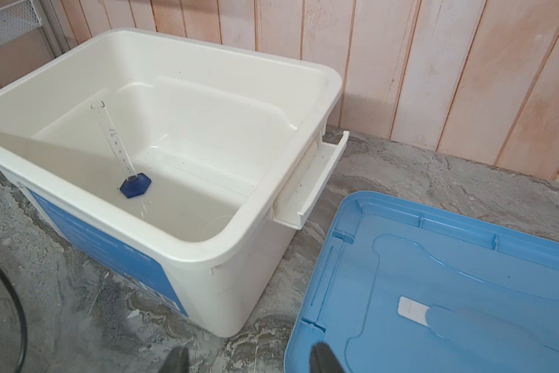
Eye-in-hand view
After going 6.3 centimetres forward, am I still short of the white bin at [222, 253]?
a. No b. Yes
b. Yes
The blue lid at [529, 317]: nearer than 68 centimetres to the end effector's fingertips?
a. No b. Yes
b. Yes
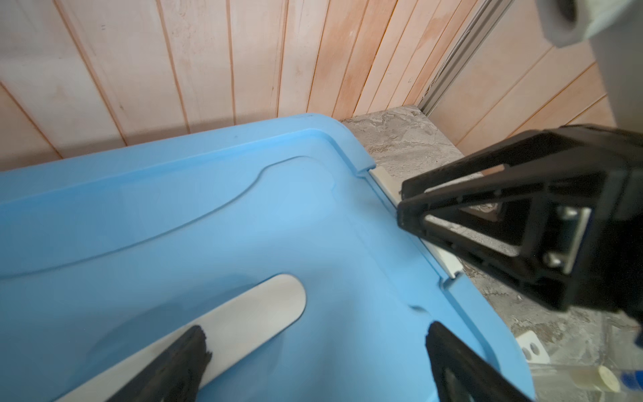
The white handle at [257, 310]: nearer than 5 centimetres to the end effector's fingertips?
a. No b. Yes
b. Yes
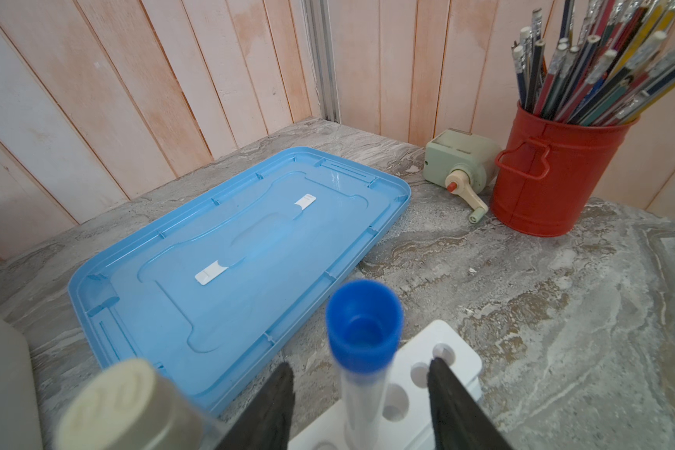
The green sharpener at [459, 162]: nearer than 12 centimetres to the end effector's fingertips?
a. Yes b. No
b. No
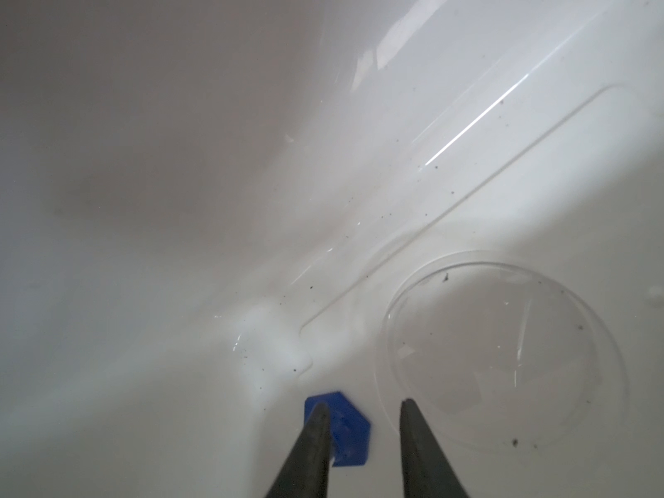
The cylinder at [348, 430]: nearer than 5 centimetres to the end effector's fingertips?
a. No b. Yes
a. No
